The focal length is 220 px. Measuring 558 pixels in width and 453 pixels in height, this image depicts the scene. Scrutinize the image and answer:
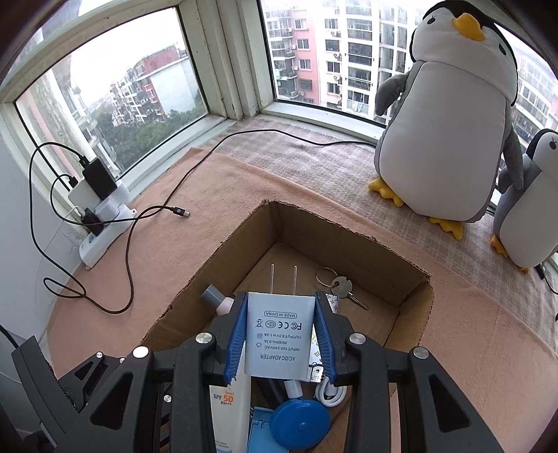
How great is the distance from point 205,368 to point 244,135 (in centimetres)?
42.6

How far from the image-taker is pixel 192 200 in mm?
305

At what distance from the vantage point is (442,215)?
216mm

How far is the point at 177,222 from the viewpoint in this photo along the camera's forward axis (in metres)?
0.285

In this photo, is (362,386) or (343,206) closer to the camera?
(362,386)

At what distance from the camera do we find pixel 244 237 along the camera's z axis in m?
0.192

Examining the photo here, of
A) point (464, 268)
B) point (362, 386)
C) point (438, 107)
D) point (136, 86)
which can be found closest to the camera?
point (362, 386)

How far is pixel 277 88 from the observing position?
402mm

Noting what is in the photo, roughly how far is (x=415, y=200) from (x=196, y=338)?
270 millimetres

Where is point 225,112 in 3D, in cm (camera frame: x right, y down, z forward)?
(-12.7, -30.4, 42.5)

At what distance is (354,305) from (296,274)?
0.217 ft

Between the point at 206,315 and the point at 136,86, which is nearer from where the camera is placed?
the point at 206,315

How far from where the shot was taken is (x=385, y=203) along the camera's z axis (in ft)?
0.860

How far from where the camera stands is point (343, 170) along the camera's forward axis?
0.305m

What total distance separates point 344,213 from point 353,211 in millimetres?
12

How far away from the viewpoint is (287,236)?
0.226 m

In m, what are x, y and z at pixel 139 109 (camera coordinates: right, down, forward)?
(-0.278, -0.264, 0.298)

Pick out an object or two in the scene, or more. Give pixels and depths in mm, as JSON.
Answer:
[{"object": "open brown cardboard box", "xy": [415, 303], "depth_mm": 149}]
